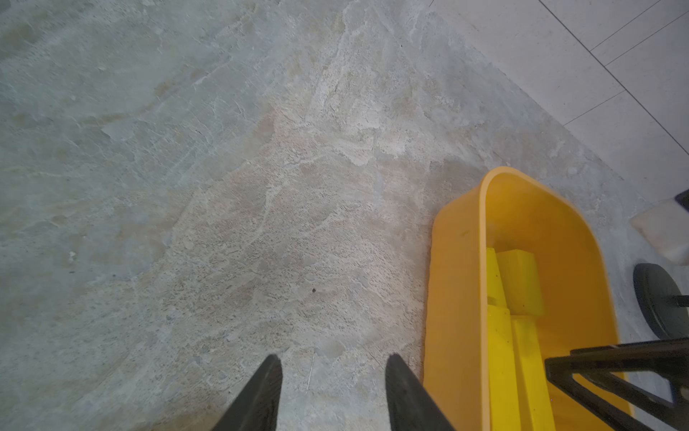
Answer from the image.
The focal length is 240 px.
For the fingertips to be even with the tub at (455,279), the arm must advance 85 millimeters.
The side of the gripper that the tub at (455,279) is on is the right.
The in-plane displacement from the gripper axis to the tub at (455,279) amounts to 93 millimeters right and 30 millimeters down.
